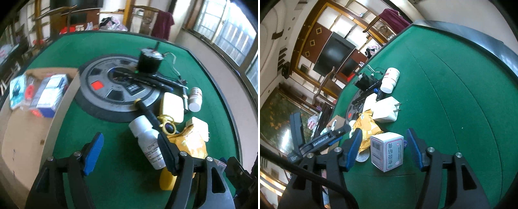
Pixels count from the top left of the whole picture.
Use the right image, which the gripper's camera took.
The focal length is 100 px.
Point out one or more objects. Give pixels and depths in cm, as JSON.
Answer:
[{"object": "small white medicine box", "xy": [387, 151], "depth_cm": 10.6}, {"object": "bottle", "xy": [390, 79], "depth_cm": 21.6}, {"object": "packet", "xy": [368, 127], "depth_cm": 16.7}, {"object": "charger", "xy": [386, 110], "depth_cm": 17.4}]

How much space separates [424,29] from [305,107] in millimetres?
3603

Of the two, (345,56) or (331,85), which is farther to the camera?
(345,56)

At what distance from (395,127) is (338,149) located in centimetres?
11.6

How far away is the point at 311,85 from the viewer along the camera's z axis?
240.2cm

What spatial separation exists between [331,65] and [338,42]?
0.64m

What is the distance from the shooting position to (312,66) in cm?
203.6

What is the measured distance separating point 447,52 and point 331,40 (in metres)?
2.29

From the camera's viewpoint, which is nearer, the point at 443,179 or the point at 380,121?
the point at 443,179

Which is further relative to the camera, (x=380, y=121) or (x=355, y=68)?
(x=355, y=68)

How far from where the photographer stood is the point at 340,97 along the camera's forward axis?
74.5 centimetres

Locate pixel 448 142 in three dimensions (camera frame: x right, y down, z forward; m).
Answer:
(0.077, 0.044, 0.094)

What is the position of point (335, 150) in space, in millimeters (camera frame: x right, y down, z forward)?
(-43, 39, 74)

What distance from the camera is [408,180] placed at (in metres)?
0.10

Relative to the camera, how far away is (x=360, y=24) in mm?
1450

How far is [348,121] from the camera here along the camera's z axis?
0.35m

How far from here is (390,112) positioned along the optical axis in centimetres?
17.4

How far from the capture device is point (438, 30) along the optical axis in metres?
0.22
